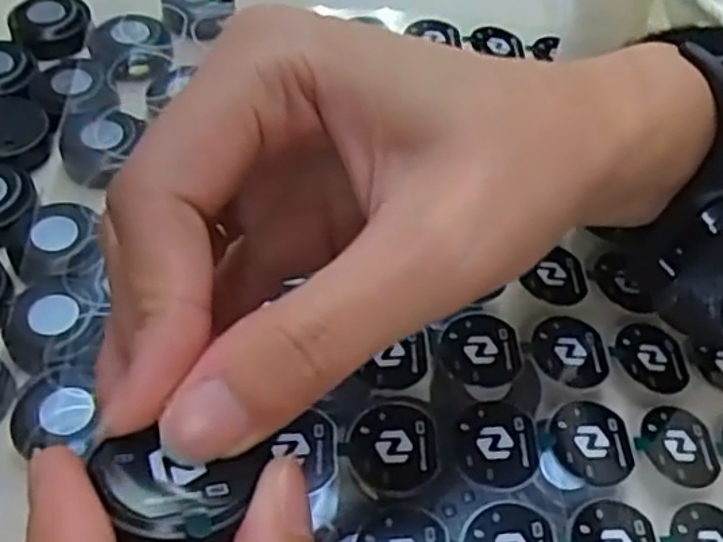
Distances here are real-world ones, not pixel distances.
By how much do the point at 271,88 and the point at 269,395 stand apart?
57 mm

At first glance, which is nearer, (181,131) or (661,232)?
(181,131)

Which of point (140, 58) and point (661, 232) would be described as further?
point (140, 58)

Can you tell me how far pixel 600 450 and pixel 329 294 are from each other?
11.1 centimetres

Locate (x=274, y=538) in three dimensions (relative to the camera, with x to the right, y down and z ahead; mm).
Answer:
(-15, 45, 135)

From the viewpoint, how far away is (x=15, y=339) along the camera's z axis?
0.234 metres

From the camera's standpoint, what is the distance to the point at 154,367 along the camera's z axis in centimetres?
14.2

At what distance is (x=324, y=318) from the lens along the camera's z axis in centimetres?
14.4

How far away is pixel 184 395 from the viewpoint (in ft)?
0.469

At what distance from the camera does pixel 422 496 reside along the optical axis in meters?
0.209

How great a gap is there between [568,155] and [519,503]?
0.312ft

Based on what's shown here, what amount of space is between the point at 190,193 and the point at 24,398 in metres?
0.109

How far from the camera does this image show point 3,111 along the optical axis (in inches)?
11.32

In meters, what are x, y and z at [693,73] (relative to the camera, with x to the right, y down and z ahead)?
(0.088, -0.053, 0.207)

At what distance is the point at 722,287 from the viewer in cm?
20.3

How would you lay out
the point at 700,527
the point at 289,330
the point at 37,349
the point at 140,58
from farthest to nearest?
1. the point at 140,58
2. the point at 37,349
3. the point at 700,527
4. the point at 289,330

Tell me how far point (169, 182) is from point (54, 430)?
102 millimetres

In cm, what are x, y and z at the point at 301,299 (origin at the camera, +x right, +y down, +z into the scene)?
(-1.1, 0.5, 14.8)

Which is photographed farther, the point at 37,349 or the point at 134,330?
the point at 37,349

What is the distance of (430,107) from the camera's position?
0.518 feet

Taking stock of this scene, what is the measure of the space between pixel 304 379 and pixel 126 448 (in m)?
0.033

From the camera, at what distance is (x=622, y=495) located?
0.694 ft

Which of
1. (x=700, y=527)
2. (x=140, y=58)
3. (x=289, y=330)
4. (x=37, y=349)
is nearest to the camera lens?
(x=289, y=330)
